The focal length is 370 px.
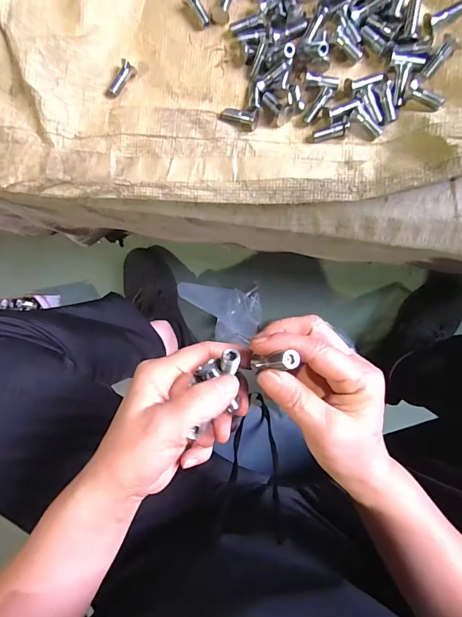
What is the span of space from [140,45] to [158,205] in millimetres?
175

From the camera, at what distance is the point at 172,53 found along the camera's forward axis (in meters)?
0.402

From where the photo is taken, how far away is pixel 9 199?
0.442 meters

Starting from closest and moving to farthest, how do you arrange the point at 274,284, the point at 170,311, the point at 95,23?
the point at 95,23, the point at 170,311, the point at 274,284

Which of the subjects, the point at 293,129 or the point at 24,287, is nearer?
the point at 293,129

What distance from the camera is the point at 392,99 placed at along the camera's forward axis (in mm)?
366

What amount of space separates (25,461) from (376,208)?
0.414 metres

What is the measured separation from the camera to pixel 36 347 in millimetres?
347

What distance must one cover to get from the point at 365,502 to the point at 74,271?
67.5 centimetres

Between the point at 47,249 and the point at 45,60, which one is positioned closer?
the point at 45,60

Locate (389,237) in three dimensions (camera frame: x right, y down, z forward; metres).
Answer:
(0.169, -0.075, 0.398)

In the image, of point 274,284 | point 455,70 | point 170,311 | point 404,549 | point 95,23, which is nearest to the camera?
point 404,549

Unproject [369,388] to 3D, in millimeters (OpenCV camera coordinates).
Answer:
(85, 49, 228)

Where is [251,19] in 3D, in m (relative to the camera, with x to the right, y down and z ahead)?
(0.021, -0.297, 0.384)

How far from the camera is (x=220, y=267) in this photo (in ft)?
2.291

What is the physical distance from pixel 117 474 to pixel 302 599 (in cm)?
12.5

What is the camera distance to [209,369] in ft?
0.787

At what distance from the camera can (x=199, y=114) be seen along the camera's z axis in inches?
15.26

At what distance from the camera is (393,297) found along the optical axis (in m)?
0.672

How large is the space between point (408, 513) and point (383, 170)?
0.291m

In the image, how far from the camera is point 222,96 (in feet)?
1.294

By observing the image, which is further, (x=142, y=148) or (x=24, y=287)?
(x=24, y=287)

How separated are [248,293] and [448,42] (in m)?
0.432
